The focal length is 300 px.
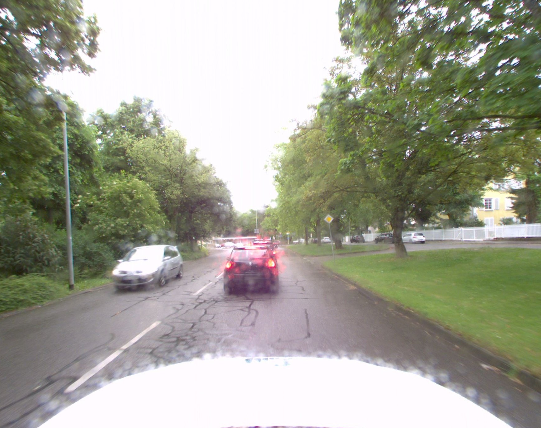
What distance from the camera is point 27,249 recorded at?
1069 cm

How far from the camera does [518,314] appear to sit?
5115mm

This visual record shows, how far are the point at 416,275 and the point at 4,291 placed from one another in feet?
42.2

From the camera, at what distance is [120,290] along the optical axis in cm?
1096

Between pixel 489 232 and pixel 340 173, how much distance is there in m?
30.1

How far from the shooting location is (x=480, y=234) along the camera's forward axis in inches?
1360

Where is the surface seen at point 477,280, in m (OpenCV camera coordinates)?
(5.81, 1.86, 8.42)

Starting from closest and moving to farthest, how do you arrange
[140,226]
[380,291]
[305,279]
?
[380,291], [305,279], [140,226]

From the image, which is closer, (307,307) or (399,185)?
(307,307)

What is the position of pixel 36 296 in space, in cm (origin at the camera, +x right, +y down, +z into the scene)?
(-720, 249, 887)

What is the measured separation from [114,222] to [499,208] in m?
54.0

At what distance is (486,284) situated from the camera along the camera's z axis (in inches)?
309

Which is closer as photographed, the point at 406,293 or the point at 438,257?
the point at 406,293

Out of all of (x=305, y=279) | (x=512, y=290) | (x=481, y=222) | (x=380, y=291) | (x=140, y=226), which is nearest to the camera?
(x=512, y=290)

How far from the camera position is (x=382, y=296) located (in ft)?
25.9

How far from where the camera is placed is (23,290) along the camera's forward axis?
338 inches

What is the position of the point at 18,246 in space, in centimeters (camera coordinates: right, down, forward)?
(-920, 116, 1069)

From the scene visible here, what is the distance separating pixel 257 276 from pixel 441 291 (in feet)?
16.1

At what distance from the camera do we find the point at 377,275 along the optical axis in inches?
458

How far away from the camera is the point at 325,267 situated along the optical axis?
16.4m

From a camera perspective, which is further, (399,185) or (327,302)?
(399,185)

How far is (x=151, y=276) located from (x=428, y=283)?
9.61m

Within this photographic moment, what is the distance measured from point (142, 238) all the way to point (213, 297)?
34.2 feet
